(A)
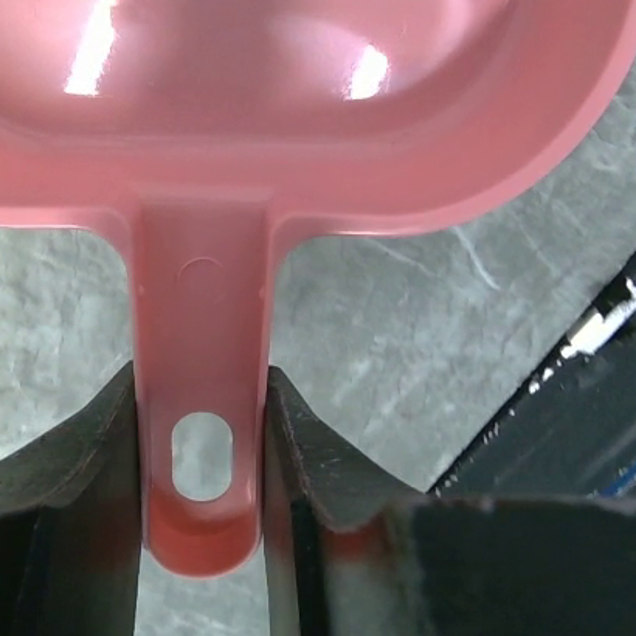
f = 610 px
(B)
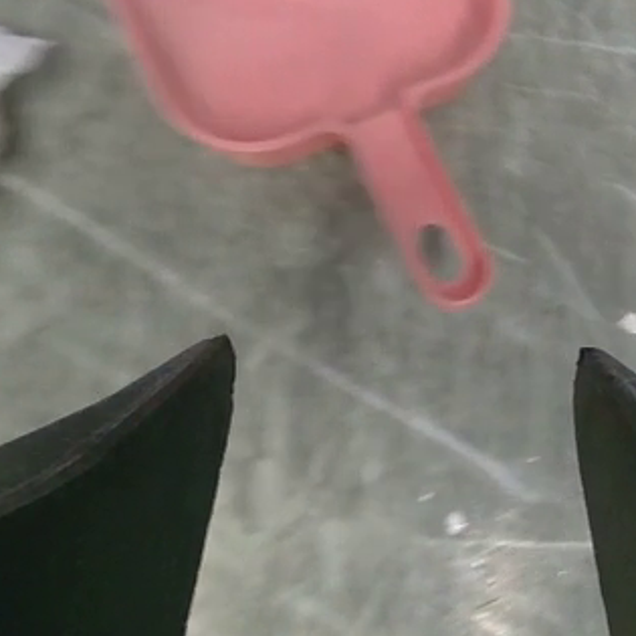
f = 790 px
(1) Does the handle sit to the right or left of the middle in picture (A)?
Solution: left
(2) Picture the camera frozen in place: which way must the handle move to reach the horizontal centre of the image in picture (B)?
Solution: left
